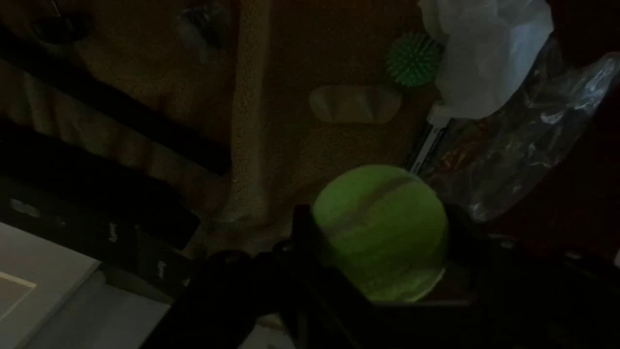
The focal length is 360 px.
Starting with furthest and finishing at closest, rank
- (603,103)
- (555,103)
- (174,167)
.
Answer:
(174,167) > (603,103) > (555,103)

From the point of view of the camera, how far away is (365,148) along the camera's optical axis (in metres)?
0.321

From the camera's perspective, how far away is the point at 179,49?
1.010 feet

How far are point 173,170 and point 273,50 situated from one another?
172mm

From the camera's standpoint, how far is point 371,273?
5.17 inches

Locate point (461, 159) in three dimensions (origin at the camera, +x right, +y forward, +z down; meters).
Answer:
(0.122, 0.291, -0.014)

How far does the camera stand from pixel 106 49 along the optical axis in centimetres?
32.3

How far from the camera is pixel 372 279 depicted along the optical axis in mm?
132

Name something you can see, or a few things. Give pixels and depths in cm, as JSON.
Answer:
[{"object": "spiky green ball", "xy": [414, 59], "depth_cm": 25.4}]

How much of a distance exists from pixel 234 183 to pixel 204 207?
69 mm

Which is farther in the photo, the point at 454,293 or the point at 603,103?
the point at 454,293

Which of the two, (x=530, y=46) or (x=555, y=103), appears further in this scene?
(x=555, y=103)

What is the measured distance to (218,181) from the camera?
0.367 meters

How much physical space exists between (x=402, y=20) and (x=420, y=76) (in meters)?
0.044

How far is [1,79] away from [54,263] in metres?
1.500

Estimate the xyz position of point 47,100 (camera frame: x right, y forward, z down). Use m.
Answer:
(-0.277, 0.371, -0.080)

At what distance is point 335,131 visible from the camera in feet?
1.038

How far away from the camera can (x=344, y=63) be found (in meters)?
0.286
